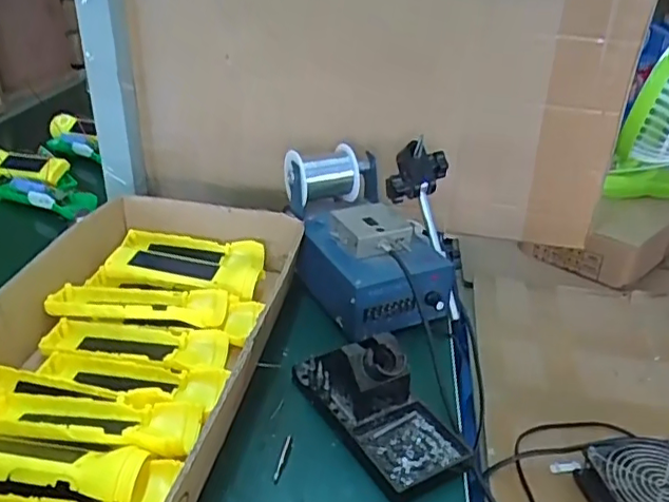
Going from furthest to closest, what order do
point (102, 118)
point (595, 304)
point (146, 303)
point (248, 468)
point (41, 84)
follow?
point (41, 84)
point (595, 304)
point (102, 118)
point (146, 303)
point (248, 468)

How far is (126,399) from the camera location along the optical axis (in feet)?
1.58

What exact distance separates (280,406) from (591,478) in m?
0.38

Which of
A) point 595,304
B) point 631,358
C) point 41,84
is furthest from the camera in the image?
point 41,84

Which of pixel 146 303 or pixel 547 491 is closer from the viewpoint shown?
pixel 146 303

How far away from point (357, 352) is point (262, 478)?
0.387ft

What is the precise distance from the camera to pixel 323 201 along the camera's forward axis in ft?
2.38

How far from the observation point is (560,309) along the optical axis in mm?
973

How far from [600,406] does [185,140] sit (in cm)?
65.5

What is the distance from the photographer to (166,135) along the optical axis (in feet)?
2.76

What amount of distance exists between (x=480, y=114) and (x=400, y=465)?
391 mm

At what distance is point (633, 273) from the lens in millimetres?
1119

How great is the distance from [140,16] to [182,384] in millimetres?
462

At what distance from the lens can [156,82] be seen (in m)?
0.79

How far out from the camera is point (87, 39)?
748mm

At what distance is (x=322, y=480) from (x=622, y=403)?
536 mm

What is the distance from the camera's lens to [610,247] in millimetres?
1138

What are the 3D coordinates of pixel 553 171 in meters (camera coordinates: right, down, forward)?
(0.271, -0.099, 0.770)

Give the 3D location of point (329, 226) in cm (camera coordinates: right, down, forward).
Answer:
(-0.5, -2.7, 66.9)

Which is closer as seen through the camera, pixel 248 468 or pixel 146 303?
pixel 248 468

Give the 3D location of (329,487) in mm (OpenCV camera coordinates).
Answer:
(-4, 176, 461)

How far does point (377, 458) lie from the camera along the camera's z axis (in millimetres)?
481

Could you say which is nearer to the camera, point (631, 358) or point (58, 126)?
point (631, 358)
